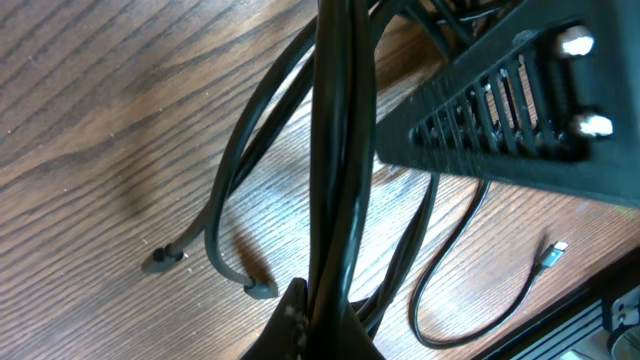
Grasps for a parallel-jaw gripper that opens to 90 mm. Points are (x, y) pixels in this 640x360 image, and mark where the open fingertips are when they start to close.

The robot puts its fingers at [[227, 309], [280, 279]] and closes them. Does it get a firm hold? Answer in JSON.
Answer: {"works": false, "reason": "slips"}

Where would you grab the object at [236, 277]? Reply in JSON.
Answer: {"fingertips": [[208, 282], [252, 257]]}

